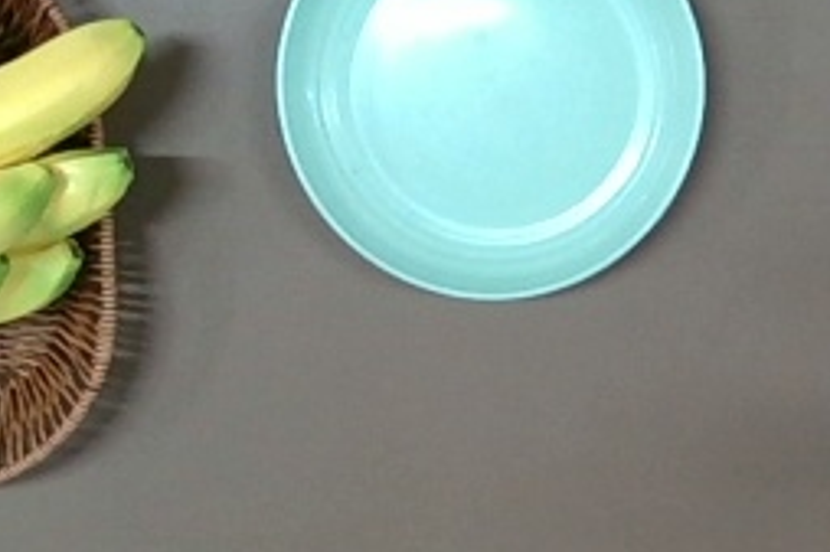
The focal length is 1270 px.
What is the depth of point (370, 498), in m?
0.65
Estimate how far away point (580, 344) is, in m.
0.63
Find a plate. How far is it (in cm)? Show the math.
Location: (488, 73)
Opposite edges: (279, 84), (704, 84)
Apparent span = 704 - 279 = 425 px
Actual span ~ 19.7 cm
Distance = focal length * actual span / apparent span = 1270 * 19.7 / 425 = 58.9 cm
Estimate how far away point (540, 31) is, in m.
0.60
